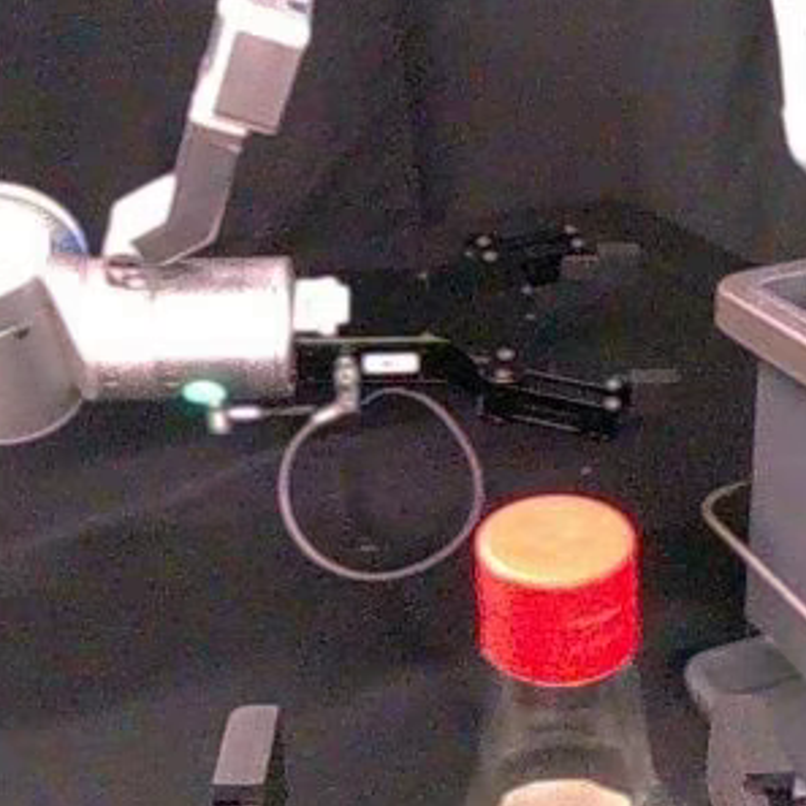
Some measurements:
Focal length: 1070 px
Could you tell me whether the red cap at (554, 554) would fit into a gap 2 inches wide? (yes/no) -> Yes
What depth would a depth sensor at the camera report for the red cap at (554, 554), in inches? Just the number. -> 7.5
